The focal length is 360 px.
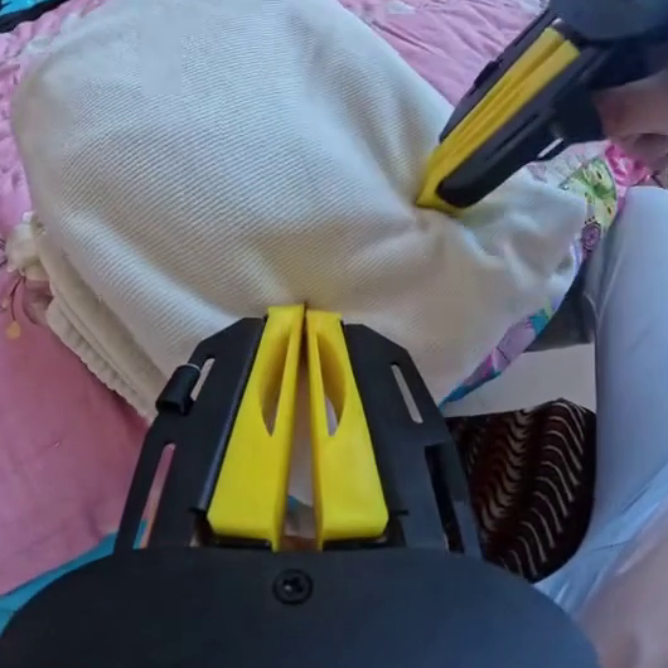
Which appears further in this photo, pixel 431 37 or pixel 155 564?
pixel 431 37

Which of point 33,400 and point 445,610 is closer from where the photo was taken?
point 445,610

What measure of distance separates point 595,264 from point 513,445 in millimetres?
235

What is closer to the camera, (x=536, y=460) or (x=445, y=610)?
(x=445, y=610)

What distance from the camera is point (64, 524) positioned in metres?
0.191

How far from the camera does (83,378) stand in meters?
0.206

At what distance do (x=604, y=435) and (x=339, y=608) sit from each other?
0.332 m

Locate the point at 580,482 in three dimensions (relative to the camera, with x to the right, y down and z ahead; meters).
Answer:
(0.229, 0.139, 0.270)

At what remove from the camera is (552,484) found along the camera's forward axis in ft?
0.919

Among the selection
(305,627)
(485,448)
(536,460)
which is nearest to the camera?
(305,627)

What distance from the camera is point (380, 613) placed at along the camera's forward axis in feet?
0.150

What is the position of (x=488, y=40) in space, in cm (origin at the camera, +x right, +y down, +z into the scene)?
(22.3, -39.5, 35.9)

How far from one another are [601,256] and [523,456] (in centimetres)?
25.0

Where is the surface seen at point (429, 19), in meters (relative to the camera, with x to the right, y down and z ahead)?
(0.140, -0.419, 0.353)

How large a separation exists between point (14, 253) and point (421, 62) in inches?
18.13

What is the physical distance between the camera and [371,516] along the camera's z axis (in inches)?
2.57

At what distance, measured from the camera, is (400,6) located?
36.7 centimetres

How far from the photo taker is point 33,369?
0.663 feet

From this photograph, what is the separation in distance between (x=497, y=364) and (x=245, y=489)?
11.69 inches

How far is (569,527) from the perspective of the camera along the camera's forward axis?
0.827ft

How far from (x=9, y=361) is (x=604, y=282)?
22.89 inches

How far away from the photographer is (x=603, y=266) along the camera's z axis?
1.135 feet

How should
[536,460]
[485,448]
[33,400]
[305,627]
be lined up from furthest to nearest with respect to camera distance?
[485,448], [536,460], [33,400], [305,627]
